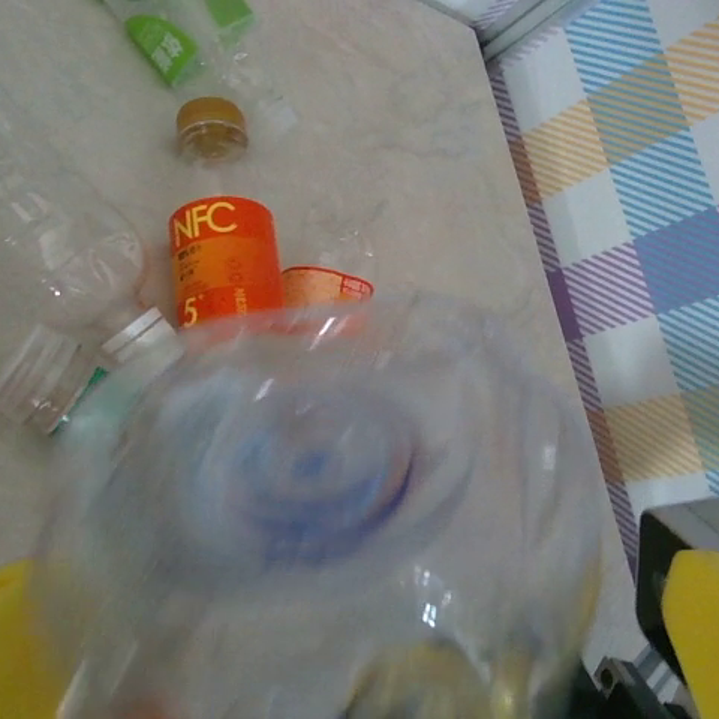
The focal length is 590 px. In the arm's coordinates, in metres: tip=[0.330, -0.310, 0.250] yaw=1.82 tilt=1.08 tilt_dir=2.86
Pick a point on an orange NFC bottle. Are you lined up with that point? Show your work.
Orange NFC bottle: at (222, 255)
Where the gripper would land if lowered vertically: (1, 604)
Gap right in the picture ≈ 0.051 m
Gap up in the picture ≈ 0.164 m
Picture right, in the arm's axes = (cos(yaw), sin(yaw)) = (cos(1.82), sin(1.82)) = (-0.247, 0.969)
Picture up, in the arm's axes = (-sin(yaw), cos(yaw)) = (-0.969, -0.247)
Move = gap right * picture right + gap up * picture up = 0.051 * (-0.247, 0.969) + 0.164 * (-0.969, -0.247) = (-0.172, 0.009) m
Target = tip + move = (0.330, -0.310) + (-0.172, 0.009) = (0.158, -0.301) m
Length of the move = sqrt((-0.172)^2 + 0.009^2) = 0.172 m
Lined up (within 0.02 m)? 0.172 >= 0.02, so no
